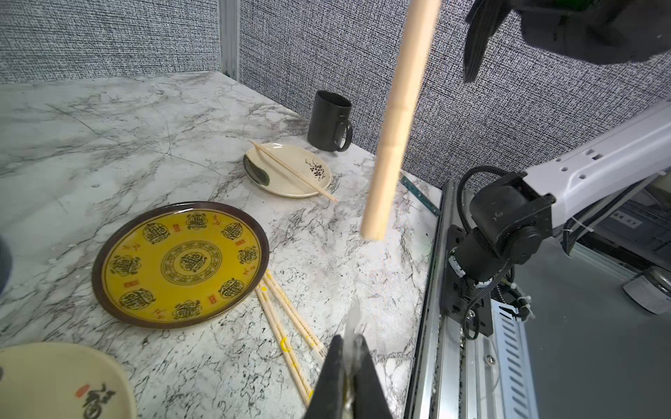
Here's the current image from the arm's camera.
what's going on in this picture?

a robot arm's wrist camera looks over a marble-patterned table with plates, chopsticks and a dark mug, with part of another robot arm on the right.

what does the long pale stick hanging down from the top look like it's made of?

it looks like it's made of wood or bamboo.

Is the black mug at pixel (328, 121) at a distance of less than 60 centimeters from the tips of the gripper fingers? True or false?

True.

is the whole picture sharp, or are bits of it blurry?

mostly sharp, blurry up close

